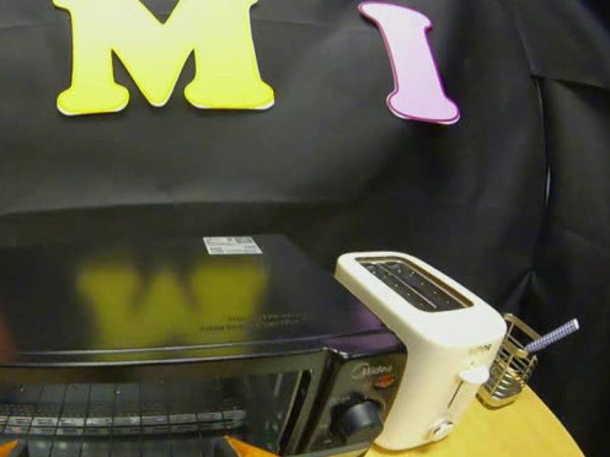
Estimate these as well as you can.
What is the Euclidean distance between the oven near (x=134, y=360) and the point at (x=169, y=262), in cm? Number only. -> 13.2
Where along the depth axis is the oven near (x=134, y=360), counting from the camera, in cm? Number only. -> 15.3
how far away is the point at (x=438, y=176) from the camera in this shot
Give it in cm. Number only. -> 71.9
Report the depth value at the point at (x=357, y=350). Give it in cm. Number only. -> 19.5
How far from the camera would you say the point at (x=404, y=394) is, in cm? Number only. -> 31.1
